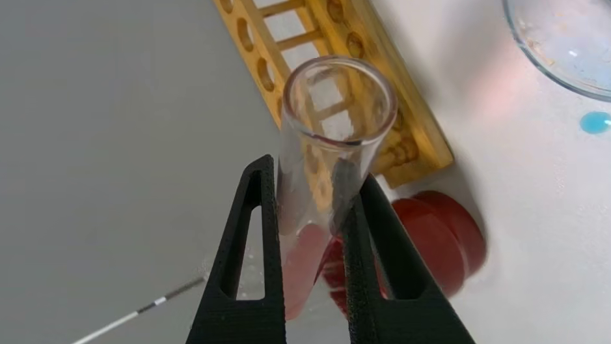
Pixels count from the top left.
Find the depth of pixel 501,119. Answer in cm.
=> 24.6 cm.
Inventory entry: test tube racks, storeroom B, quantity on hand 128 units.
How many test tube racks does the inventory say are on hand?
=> 128 units
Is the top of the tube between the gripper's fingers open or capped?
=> Open
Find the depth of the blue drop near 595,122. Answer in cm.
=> 20.5 cm.
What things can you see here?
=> A clear tube held in black gripper fingers, a yellow rack with holes, a red object, a clear round dish, a blue spot and a thin rod on a pale surface.
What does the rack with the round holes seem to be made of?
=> Probably plastic
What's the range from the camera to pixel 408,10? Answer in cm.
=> 27.0 cm.
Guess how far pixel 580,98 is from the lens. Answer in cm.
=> 20.7 cm.
